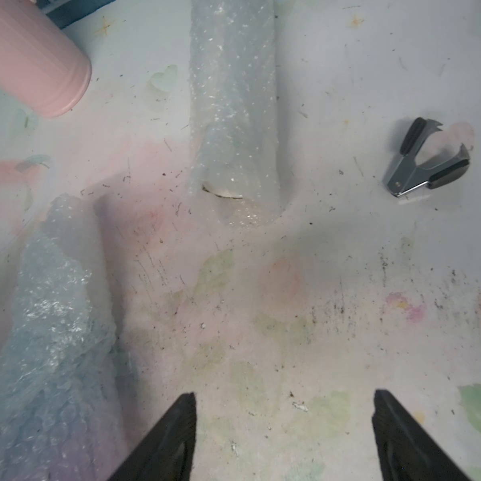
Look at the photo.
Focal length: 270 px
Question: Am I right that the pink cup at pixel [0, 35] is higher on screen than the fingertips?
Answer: yes

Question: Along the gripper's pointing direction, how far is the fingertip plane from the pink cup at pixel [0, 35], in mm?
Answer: 247

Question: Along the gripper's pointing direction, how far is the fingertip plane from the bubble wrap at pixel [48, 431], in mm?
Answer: 38

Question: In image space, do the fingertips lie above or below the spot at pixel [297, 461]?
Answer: above

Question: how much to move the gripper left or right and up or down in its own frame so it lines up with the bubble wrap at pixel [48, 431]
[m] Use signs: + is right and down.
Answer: -0.143, 0.081

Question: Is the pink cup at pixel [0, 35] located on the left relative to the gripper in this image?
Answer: yes

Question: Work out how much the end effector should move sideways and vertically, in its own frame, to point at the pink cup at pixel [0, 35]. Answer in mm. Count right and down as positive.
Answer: -264, -142

